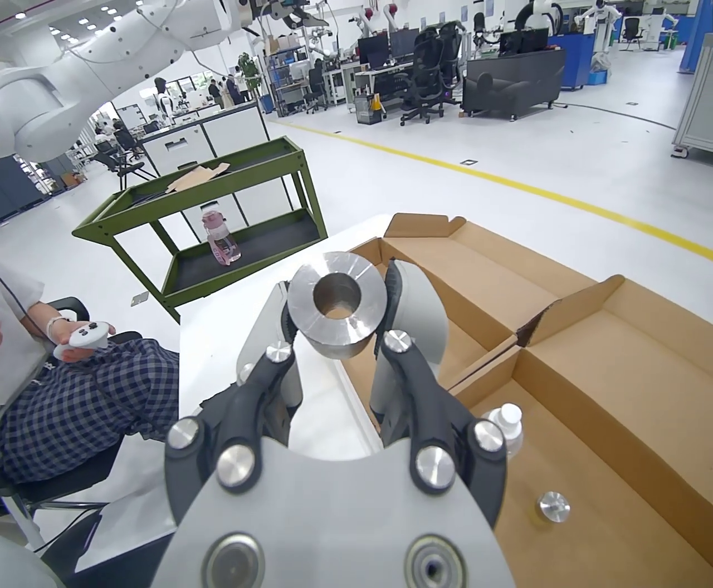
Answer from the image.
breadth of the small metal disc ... 3 cm
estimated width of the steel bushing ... 4 cm
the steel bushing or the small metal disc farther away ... The small metal disc
